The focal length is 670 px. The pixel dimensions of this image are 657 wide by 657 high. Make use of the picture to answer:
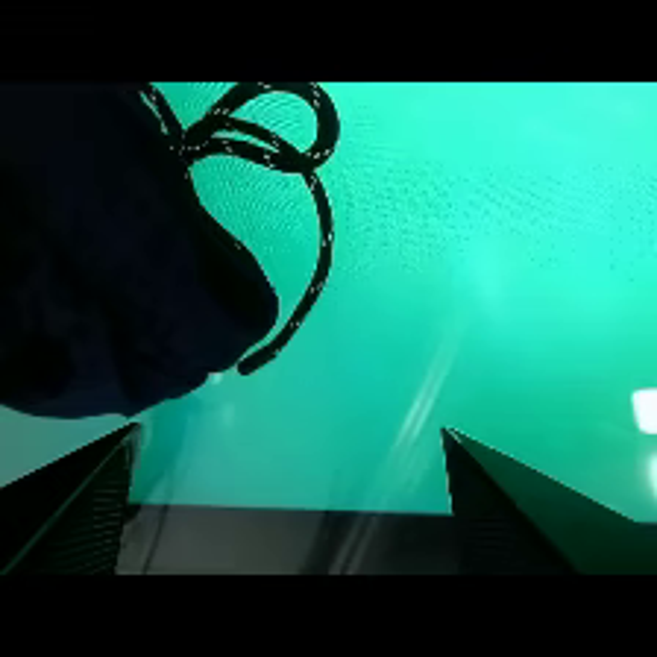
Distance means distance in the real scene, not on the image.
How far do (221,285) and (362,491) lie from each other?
9.1 cm

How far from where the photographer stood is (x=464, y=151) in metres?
0.186

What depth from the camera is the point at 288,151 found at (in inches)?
8.17

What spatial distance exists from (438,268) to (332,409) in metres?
0.065

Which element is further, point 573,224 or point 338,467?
point 338,467

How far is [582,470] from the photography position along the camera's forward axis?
20.8 cm

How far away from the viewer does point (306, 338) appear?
23.2 cm

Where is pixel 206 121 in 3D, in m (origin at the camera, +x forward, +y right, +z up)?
(0.214, -0.025, 0.078)

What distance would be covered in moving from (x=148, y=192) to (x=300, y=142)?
5.7 centimetres

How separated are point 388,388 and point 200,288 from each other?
0.075 metres

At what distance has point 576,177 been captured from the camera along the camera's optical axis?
17.7 cm

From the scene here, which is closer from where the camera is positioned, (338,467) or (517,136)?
(517,136)

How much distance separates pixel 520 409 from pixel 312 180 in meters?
0.096

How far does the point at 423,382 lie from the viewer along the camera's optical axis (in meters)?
0.219

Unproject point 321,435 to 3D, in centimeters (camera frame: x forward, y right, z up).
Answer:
(24.5, 1.3, -2.6)

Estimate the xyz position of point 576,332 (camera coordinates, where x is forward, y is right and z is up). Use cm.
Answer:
(19.2, 8.3, 0.9)

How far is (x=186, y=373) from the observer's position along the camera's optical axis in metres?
0.257

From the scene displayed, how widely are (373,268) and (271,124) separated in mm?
54

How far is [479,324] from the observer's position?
0.666 ft

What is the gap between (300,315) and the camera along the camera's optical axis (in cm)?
23.0
